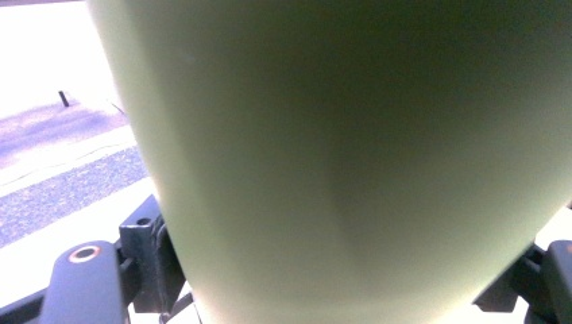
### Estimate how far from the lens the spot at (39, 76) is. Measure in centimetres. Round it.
about 120 centimeters

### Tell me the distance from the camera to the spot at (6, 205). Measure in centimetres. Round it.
about 117 centimeters

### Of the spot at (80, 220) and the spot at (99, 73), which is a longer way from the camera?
the spot at (99, 73)

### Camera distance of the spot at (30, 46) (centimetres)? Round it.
about 112 centimeters

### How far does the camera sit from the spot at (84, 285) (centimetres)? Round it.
about 6 centimeters

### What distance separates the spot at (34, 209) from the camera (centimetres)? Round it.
about 116 centimeters

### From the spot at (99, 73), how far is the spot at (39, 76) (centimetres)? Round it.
about 22 centimeters

